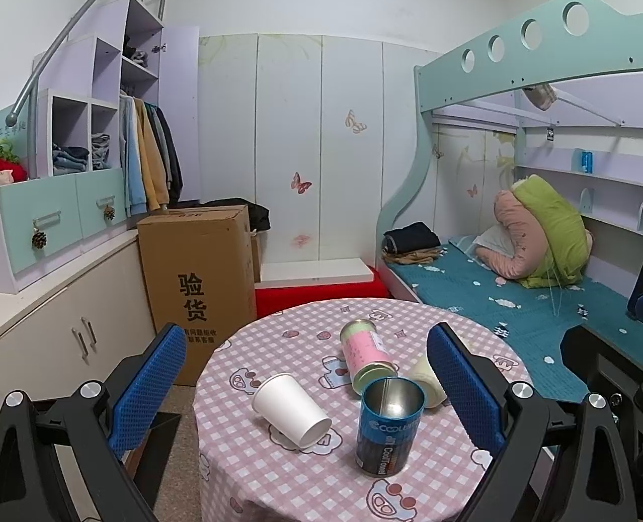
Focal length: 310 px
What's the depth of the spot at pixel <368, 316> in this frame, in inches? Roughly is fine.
26 inches
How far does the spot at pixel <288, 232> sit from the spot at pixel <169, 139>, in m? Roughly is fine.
0.90 metres
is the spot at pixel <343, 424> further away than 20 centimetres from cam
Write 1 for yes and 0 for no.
1
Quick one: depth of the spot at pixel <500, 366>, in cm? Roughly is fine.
45 centimetres
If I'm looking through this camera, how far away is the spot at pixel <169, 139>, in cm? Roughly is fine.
145 centimetres
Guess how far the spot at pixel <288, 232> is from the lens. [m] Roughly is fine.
1.89 metres
